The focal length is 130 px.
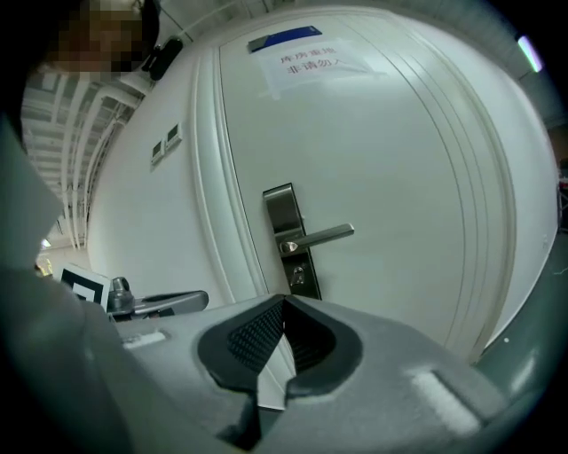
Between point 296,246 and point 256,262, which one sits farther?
point 256,262

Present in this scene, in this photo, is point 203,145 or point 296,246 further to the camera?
point 203,145

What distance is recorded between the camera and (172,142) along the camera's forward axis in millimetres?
343

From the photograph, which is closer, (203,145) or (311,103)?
(311,103)

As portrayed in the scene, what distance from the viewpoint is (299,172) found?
10.98 inches

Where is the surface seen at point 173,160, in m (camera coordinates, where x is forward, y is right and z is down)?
(0.355, -0.381, -0.226)

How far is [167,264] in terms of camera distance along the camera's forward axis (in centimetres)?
39.4

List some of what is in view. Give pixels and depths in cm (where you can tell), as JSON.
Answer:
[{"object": "paper notice", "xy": [303, 61]}, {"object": "key", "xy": [297, 277], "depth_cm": 28.9}]

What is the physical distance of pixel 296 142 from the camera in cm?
27.4

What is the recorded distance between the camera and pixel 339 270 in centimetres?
27.6

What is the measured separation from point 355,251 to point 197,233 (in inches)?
16.25

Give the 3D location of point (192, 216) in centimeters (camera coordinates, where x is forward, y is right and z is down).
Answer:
(34.9, -27.2, -3.0)

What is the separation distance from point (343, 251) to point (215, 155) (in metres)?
0.395

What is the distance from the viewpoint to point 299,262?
0.936 ft

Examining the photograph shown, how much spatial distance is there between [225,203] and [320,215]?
8.92 inches

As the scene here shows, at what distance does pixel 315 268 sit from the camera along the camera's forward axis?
28.7 centimetres

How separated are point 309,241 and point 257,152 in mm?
239

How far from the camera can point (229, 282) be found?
12.56 inches
